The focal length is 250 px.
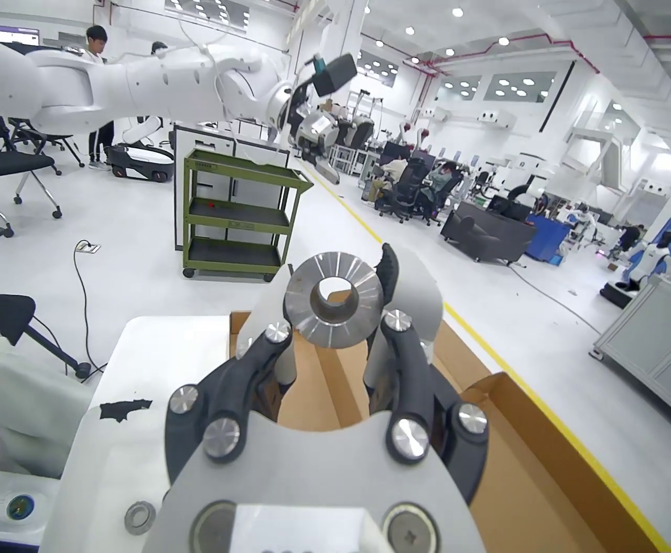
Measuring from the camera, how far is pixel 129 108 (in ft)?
1.30

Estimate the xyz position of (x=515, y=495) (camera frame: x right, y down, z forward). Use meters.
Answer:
(0.232, 0.281, 0.282)

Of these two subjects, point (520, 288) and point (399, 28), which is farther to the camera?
point (399, 28)

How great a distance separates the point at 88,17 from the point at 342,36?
4.83 m

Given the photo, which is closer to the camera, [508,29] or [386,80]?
[508,29]

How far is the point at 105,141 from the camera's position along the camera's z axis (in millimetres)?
2811

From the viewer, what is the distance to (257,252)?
1.84m

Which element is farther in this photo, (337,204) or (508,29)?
(508,29)

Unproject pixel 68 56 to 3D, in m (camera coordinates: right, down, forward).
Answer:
(-0.398, -0.327, 0.336)

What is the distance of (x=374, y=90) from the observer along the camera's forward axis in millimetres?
6007

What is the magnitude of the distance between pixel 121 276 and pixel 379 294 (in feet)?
6.29

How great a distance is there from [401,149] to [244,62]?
166.35 inches

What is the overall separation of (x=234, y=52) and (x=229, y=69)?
26 mm

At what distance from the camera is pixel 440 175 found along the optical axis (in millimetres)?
3901

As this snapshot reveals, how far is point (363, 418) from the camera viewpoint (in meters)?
0.42

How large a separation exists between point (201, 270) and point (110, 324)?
64.4 centimetres

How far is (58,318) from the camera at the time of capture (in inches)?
45.68

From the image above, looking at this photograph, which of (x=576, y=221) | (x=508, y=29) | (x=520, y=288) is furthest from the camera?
(x=576, y=221)

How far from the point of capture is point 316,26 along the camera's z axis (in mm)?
5296

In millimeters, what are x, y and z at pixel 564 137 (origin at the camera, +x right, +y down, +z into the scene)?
(4680, -2593, 4573)

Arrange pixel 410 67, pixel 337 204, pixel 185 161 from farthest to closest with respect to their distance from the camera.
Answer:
pixel 410 67, pixel 337 204, pixel 185 161

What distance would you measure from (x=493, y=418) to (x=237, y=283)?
5.445 feet

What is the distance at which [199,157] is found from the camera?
1.39 meters
